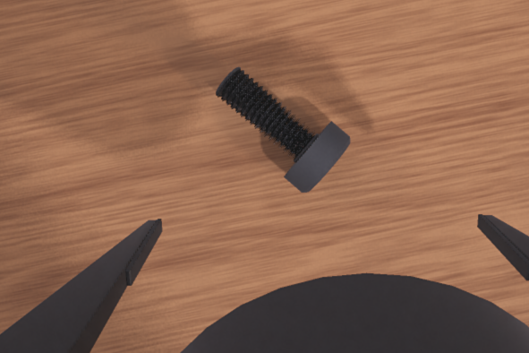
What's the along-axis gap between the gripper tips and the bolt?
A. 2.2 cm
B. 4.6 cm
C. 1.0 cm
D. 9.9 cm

B

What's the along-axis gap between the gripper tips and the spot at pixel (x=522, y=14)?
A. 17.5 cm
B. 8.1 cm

B

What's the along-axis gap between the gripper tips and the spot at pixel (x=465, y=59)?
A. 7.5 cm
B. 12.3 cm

A

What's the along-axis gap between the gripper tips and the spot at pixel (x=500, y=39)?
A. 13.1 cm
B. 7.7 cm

B

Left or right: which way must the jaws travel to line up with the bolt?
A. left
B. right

A

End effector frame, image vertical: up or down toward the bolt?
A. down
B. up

B

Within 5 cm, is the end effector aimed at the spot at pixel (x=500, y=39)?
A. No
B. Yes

A

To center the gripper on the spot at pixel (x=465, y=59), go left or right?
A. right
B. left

A

